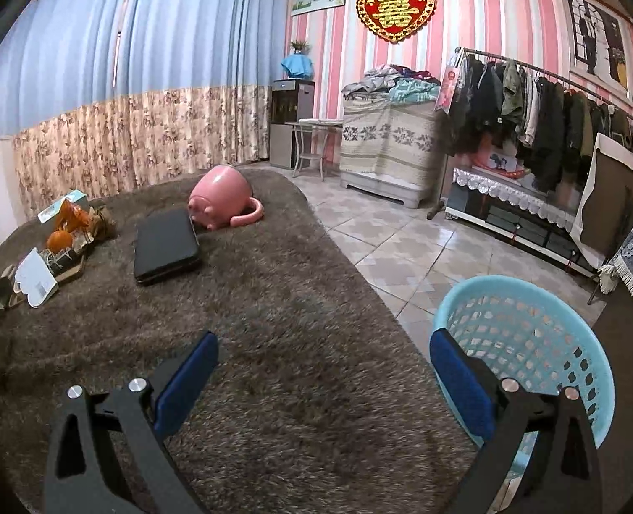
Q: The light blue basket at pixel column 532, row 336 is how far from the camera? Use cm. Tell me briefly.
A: Roughly 25.1 centimeters from the viewpoint.
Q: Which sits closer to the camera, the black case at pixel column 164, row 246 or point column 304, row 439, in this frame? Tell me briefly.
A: Point column 304, row 439.
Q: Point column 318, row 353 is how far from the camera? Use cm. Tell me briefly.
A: Close to 17.0 centimeters.
